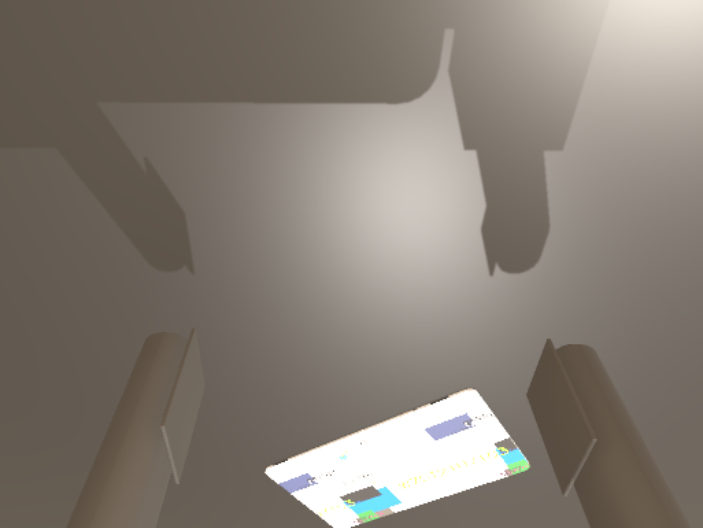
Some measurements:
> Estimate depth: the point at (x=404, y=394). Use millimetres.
Roughly 174 millimetres.
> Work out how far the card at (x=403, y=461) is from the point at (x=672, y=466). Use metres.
Just about 0.102 metres.
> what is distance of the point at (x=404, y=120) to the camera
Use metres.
Somewhere near 0.118 metres.
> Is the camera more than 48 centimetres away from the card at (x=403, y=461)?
no
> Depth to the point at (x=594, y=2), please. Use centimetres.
Estimated at 10.6 centimetres.
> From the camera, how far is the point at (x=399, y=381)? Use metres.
0.170 metres or so.
